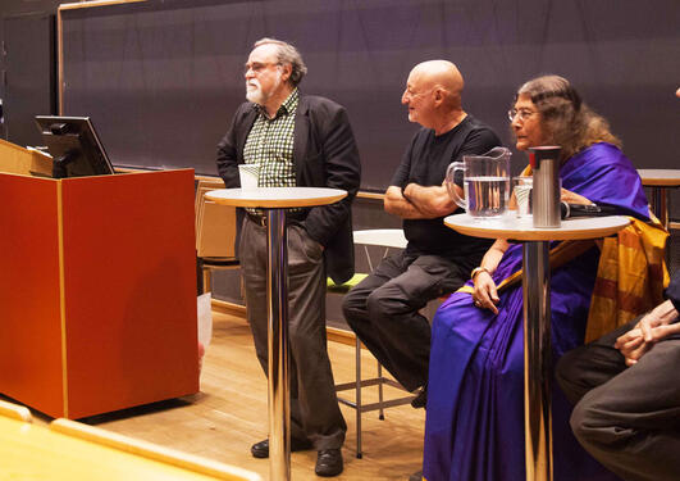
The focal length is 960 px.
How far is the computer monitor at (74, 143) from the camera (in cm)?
414.1
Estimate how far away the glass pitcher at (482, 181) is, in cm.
256.1
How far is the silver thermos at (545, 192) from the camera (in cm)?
241.6
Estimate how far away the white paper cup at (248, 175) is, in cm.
299.6
